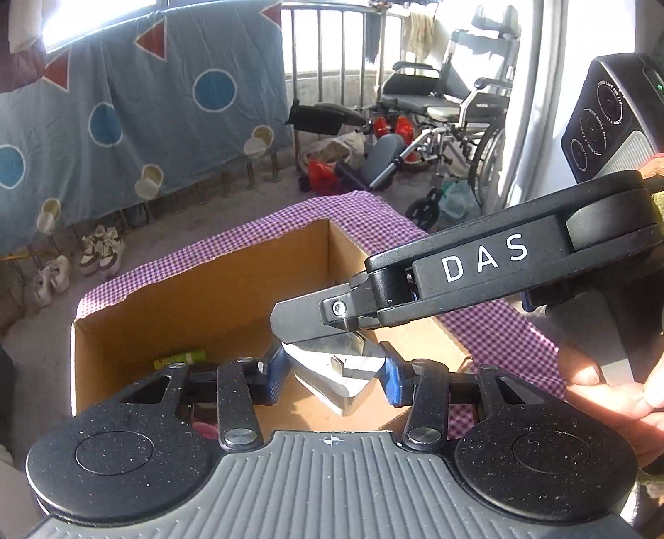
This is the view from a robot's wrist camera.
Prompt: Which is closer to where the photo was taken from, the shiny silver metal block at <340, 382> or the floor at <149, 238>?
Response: the shiny silver metal block

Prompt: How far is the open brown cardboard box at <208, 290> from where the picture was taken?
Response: 28.6 centimetres

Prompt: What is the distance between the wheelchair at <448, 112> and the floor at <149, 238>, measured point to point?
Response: 130.8 centimetres

